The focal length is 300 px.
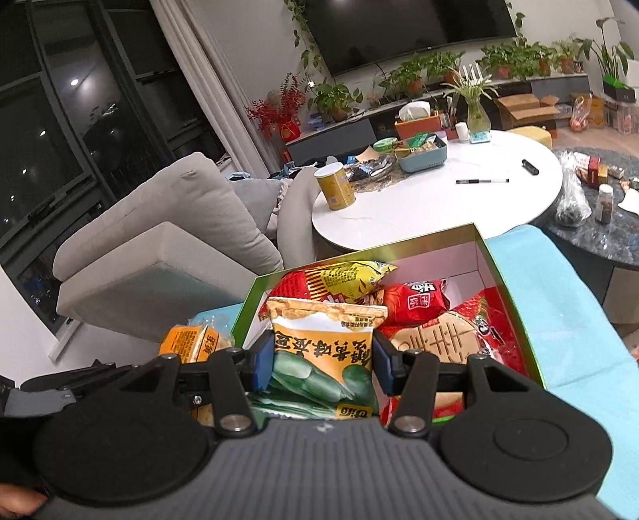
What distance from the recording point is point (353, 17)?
1584mm

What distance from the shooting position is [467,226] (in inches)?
11.25

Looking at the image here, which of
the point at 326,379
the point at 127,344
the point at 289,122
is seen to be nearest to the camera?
the point at 326,379

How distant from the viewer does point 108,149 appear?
1.182 meters

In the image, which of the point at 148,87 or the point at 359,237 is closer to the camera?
the point at 359,237

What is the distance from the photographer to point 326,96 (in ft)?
6.227

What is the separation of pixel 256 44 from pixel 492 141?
6.486 feet

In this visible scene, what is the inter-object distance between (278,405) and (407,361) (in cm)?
6.3

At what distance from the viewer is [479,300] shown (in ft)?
0.747

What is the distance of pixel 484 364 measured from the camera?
0.262 feet

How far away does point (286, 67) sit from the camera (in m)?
1.913

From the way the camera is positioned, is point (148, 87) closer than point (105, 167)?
No

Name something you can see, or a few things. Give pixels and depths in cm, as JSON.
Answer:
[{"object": "yellow bean-snack bag", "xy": [324, 352], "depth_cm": 12.9}, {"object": "small red packet", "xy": [415, 304], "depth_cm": 25.2}, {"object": "round-cracker pack", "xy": [443, 340], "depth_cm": 20.8}, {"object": "red-and-yellow bag", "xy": [339, 280], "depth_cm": 26.7}]

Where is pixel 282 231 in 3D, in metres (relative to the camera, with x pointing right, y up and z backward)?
(-0.102, 0.085, -0.741)

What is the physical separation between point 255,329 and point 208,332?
150 mm

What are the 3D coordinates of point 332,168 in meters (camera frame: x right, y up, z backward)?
(0.026, 0.265, -0.785)

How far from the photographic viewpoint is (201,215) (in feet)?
1.566

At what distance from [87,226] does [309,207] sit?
2.004 ft
